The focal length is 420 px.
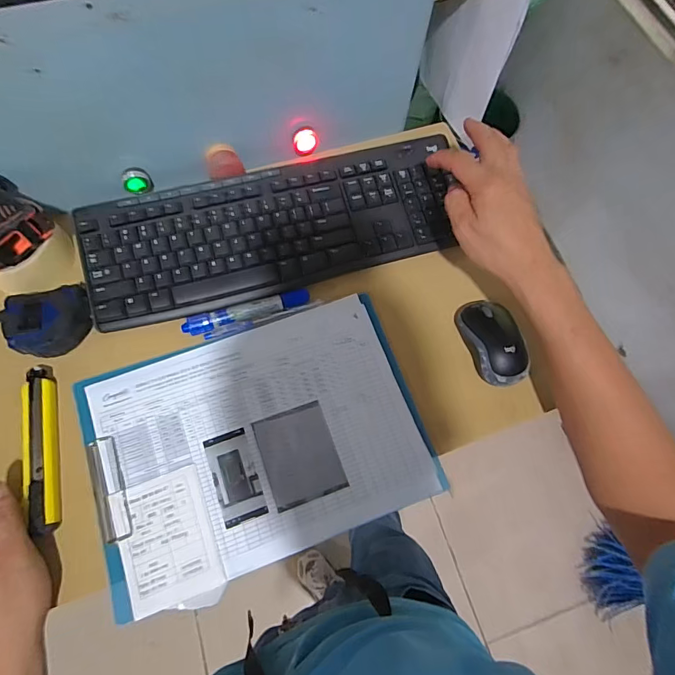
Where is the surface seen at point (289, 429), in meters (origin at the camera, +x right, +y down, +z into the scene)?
(-0.048, 0.092, 0.423)

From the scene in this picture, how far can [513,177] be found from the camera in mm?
394

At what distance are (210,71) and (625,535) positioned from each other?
586 millimetres

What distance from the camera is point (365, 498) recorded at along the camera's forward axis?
0.404m

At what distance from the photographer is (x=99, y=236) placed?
1.461 ft

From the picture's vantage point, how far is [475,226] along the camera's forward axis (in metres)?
0.396

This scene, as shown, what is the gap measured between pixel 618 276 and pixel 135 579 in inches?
61.40

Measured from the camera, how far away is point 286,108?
482 millimetres

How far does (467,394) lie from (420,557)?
43.5 centimetres

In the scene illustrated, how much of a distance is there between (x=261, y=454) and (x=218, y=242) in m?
0.230

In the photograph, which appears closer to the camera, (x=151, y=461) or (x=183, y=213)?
(x=151, y=461)

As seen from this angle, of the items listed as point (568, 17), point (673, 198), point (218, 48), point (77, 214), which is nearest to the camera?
point (218, 48)

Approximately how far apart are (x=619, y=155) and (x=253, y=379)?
1.389 metres

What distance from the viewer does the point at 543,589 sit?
140.0 centimetres

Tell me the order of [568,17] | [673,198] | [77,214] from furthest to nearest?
[568,17]
[673,198]
[77,214]

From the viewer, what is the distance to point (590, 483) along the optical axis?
0.399 meters

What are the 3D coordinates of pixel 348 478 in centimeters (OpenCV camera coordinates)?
(1.0, 13.7, 40.9)

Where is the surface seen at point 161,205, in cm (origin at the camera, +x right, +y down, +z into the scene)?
(-19.2, -14.4, 45.9)

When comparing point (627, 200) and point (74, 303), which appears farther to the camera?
point (627, 200)

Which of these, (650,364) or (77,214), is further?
(650,364)

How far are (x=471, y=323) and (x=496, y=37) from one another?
0.988 feet

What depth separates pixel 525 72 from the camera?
1.478m

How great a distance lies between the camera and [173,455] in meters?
0.407
